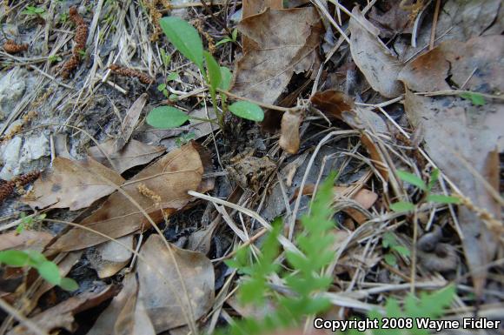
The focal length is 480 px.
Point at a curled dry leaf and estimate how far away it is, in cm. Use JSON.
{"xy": [146, 193], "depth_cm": 22.3}
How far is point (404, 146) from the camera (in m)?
0.207
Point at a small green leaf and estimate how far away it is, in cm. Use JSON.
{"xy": [183, 38], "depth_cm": 22.3}
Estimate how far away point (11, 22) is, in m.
0.311
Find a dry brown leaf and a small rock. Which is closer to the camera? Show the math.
Dry brown leaf: at (452, 156), depth ≈ 19.6 cm
Small rock: at (34, 152), depth ≈ 25.8 cm
Compare the depths: 19.6 < 25.8
Closer: dry brown leaf
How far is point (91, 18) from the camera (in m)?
0.300
